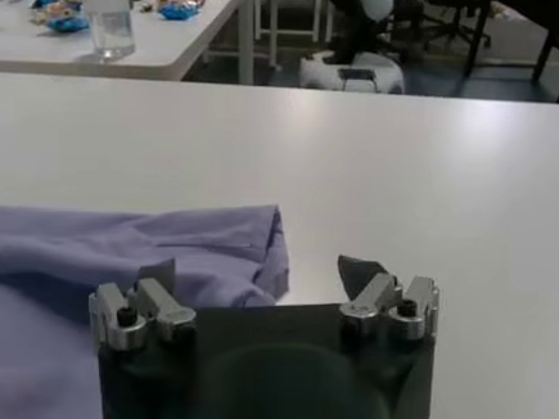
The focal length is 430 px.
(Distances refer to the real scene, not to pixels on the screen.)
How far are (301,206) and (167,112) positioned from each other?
9.68 inches

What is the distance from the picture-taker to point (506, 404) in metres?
0.240

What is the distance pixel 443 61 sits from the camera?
10.583ft

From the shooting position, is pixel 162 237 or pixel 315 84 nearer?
pixel 162 237

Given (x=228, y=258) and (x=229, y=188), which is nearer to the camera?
(x=228, y=258)

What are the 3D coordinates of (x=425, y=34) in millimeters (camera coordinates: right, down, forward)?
(1197, -1434, 3481)

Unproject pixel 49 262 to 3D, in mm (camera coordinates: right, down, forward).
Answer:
(-162, 38, 295)

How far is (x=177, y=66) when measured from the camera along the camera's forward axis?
70.2 centimetres

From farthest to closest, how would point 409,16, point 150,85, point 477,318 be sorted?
point 409,16
point 150,85
point 477,318

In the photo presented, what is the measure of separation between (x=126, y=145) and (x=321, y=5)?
354.2 centimetres

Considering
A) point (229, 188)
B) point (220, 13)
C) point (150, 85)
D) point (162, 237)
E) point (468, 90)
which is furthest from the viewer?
point (468, 90)

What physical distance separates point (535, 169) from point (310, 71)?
1.882m

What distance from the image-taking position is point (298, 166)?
0.432 metres

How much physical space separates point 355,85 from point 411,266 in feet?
6.282

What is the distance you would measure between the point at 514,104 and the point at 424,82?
8.162 feet

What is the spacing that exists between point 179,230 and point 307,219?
0.352 feet

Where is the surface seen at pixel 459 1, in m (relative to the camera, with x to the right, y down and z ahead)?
(1.375, -1.587, 3.252)

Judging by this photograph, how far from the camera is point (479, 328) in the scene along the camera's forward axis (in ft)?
0.921

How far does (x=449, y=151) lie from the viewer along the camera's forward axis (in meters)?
0.468

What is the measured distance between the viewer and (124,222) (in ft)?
1.144

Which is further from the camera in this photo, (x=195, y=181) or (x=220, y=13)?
(x=220, y=13)

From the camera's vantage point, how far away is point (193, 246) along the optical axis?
1.088 feet

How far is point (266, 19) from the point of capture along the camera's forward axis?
12.162 ft
